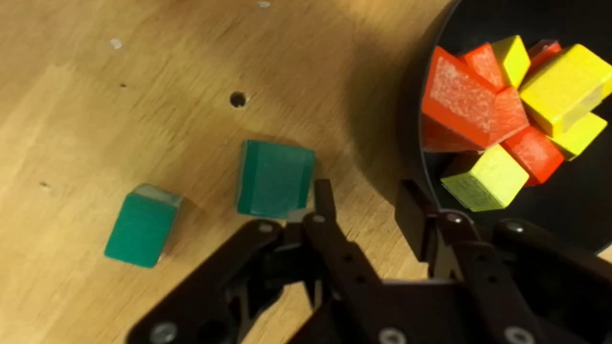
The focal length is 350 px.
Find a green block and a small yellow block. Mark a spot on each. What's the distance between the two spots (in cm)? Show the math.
Green block: pixel (149, 208), depth ≈ 16.9 cm
Small yellow block: pixel (513, 60), depth ≈ 21.1 cm
Gap across the image ≈ 21.7 cm
Depth gap = 21.1 − 16.9 = 4.2 cm
Distance = √(gap across the image² + depth gap²) = √(21.7² + 4.2²) = 22.1 cm
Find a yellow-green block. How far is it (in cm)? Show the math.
Location: (560, 92)
Edges: (545, 66), (583, 116)
Size in the image = √((583 − 545)² + (116 − 66)²) = 63 px
Real size ≈ 3.8 cm
Depth = focal length × real size ÷ size in the image = 350 × 3.8 ÷ 63 = 21.1 cm
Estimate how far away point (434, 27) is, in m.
0.172
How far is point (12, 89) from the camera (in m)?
0.178
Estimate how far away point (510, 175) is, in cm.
21.6
